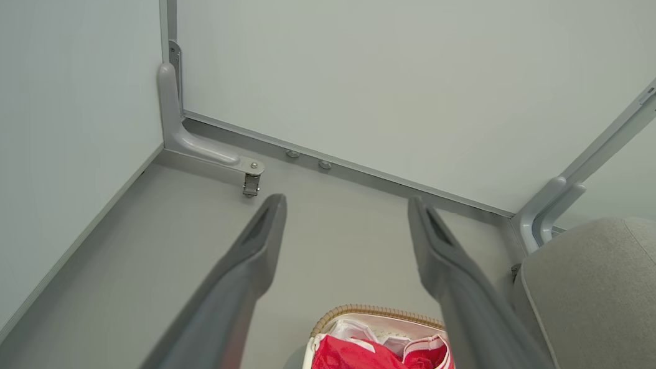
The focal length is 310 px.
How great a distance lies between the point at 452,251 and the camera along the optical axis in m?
0.079

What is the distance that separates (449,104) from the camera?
657 mm

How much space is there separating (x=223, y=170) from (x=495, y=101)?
63.9 cm

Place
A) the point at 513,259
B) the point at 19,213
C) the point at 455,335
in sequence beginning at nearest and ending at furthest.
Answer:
the point at 455,335 < the point at 19,213 < the point at 513,259

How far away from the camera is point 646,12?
1.627ft

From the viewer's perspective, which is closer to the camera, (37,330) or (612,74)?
(37,330)

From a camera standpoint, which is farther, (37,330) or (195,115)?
(195,115)

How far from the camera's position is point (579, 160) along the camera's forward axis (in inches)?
28.24

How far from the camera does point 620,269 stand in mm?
450

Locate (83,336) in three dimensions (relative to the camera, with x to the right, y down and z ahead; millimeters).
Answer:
(-361, 226, 442)

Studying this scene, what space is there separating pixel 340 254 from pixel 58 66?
55.0 centimetres

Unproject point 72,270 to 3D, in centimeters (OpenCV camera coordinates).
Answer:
(-42.3, 14.3, 50.0)

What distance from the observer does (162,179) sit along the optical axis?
0.681 m

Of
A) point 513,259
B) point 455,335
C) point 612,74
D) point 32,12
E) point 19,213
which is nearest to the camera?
point 455,335

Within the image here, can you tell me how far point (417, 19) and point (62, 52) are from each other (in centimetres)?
53.6

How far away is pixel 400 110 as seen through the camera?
68.0 centimetres

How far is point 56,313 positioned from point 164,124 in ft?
1.196

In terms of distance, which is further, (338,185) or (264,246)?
(338,185)

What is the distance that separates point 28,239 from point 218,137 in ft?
1.652

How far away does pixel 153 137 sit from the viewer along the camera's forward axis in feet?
1.959

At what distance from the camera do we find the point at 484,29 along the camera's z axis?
55.3cm

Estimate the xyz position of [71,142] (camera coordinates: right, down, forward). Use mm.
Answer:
(-325, -54, 385)

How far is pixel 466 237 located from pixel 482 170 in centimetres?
19.4
